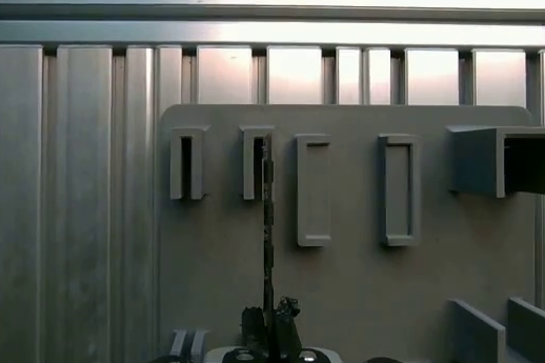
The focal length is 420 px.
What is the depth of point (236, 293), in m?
0.227
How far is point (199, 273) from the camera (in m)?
0.227
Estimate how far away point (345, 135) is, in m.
0.228
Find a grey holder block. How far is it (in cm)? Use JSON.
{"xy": [399, 148], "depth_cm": 22.0}
